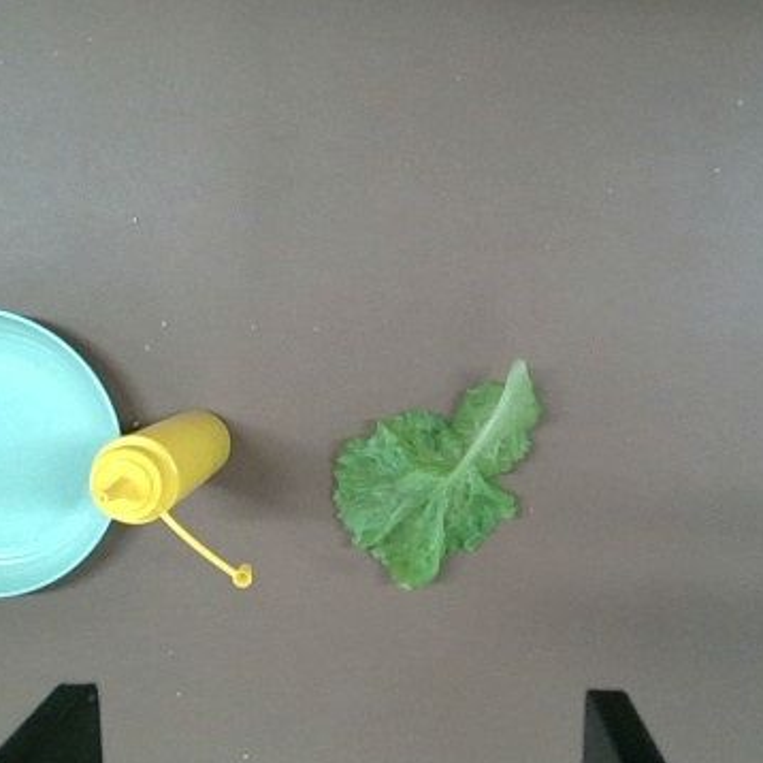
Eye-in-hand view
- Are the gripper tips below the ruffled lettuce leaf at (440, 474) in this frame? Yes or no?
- Yes.
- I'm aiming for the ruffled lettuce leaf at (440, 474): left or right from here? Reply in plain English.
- For alignment with the ruffled lettuce leaf at (440, 474), the direction of travel is right.
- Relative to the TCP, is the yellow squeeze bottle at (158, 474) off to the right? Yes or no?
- No.
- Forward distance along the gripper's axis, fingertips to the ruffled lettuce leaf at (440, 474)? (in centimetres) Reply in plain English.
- Along the tool axis, the ruffled lettuce leaf at (440, 474) sits beyond the tool tip by 39.1 cm.
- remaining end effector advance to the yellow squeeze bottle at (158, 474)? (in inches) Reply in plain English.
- The approach depth from the fingertips to the yellow squeeze bottle at (158, 474) is about 10.3 in.
